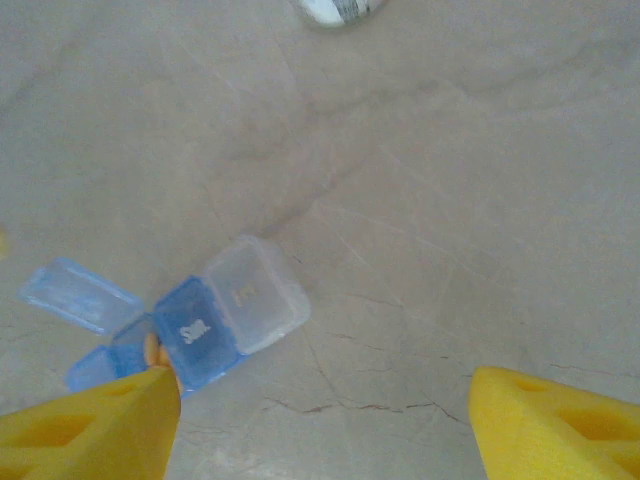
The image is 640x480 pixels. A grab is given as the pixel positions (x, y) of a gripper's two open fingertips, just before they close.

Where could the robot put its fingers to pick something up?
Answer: [[208, 250], [276, 378]]

